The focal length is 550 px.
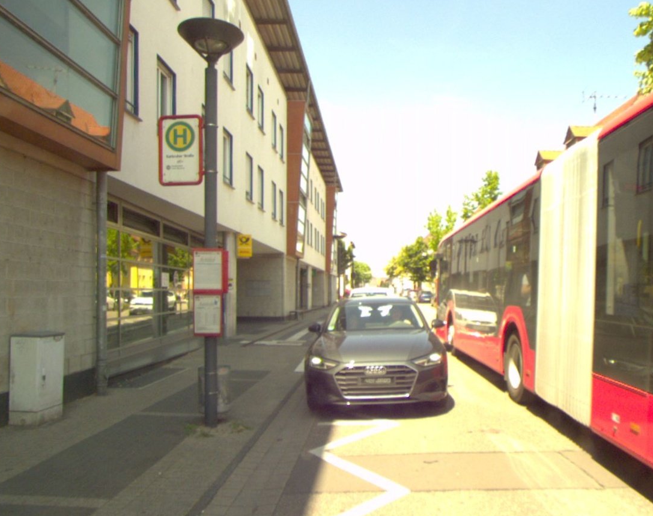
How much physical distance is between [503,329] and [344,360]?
8.23 ft

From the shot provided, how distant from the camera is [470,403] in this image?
7.63 metres

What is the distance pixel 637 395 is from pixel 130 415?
5.97 meters

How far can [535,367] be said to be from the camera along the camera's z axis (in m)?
5.87

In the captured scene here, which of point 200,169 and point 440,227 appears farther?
point 440,227

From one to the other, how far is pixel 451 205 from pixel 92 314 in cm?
4009

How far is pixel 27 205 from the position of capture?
661cm

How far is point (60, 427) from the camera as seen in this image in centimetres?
661

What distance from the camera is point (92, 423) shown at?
22.2ft

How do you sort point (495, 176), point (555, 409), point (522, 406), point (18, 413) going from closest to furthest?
point (555, 409) → point (18, 413) → point (522, 406) → point (495, 176)

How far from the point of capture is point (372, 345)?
6.77 metres

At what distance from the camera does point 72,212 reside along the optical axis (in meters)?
7.53

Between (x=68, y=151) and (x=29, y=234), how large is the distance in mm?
1062

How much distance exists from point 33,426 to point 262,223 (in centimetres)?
1388

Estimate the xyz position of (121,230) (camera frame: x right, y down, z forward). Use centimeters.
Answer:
(-430, -55, 1217)

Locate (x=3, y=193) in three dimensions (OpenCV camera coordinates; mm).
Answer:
(-3417, -671, 6232)

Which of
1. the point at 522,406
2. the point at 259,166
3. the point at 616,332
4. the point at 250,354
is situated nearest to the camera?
the point at 616,332

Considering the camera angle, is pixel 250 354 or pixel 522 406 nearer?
pixel 522 406

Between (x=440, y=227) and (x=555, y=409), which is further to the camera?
(x=440, y=227)

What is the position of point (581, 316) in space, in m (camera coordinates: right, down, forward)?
(2.30, 0.53, 4.69)

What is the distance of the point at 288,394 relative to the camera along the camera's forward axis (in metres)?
8.73

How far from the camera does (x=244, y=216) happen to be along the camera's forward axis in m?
16.9

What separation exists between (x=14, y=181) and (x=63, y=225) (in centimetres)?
102
